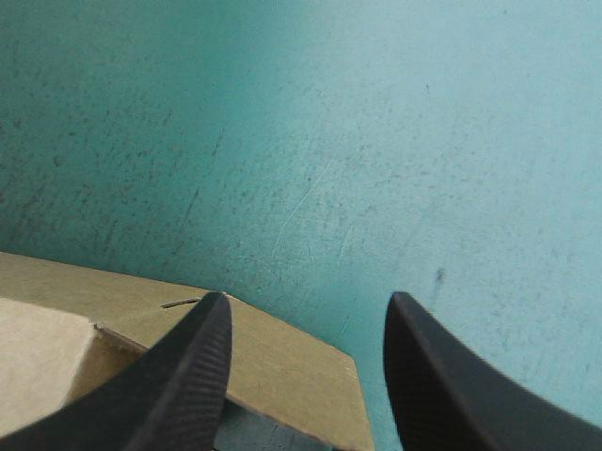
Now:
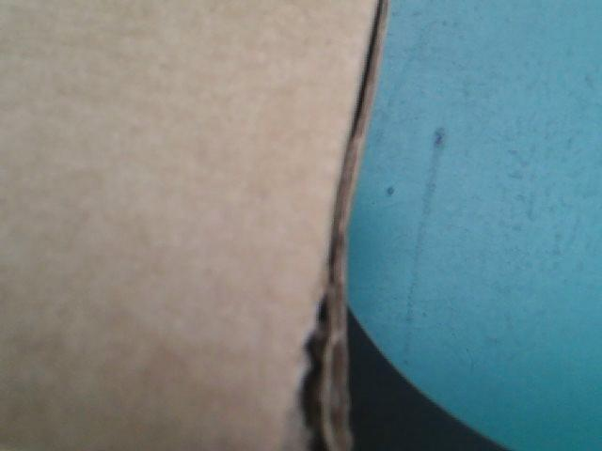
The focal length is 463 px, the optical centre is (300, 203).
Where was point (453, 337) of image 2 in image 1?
hidden
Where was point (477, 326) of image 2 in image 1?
hidden
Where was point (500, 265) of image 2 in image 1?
hidden
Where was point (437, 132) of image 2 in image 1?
[439, 271]
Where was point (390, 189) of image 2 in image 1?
hidden
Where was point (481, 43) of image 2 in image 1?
[475, 212]
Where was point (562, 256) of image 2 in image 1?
[527, 381]
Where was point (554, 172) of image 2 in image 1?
[524, 314]
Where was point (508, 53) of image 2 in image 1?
[494, 222]
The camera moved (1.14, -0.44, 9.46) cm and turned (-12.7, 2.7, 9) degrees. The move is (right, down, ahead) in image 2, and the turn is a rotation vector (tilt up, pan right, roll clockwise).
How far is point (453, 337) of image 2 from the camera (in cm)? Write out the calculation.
Same point in image 1: hidden, so can't triangulate
Depth ≈ 25.2 cm
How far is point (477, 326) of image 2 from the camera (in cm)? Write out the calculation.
Same point in image 1: hidden, so can't triangulate
Depth ≈ 25.2 cm
